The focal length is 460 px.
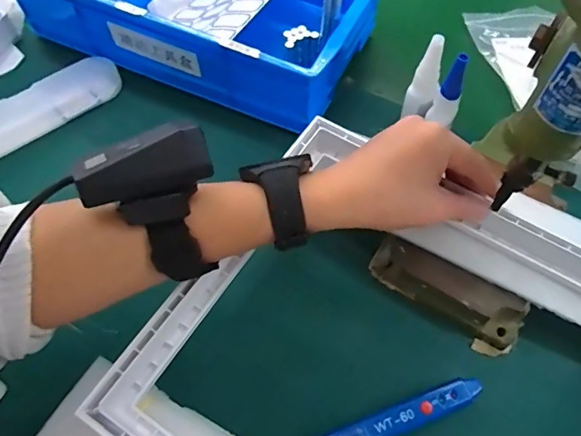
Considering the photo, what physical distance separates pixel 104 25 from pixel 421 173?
0.348 m

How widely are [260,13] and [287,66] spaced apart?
0.089m

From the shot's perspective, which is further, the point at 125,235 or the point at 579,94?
the point at 125,235

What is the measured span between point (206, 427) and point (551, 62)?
0.310 m

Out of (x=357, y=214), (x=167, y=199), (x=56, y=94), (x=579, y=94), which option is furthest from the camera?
(x=56, y=94)

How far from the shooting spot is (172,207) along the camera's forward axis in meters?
0.264

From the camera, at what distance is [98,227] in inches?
10.52

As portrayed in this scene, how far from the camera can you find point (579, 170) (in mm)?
392

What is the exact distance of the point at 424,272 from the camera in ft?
1.207

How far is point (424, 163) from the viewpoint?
29.2cm

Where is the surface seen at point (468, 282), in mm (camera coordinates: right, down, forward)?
(141, 51, 356)

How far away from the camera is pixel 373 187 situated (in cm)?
29.1

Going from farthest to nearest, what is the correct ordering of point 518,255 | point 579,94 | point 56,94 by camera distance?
point 56,94
point 518,255
point 579,94

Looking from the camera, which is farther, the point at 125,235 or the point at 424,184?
the point at 424,184

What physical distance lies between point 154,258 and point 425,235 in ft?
0.677

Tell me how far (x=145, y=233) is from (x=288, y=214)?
0.275 ft

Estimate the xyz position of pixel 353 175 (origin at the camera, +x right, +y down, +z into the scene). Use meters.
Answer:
(0.042, -0.028, 0.295)

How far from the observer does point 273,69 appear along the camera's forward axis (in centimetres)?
39.3

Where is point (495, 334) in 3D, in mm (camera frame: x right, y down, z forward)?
(162, 91, 353)

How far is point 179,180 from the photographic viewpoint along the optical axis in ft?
0.848

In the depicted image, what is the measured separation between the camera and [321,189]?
288mm

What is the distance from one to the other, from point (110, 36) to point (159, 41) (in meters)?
0.065

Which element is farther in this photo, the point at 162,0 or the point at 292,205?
the point at 162,0
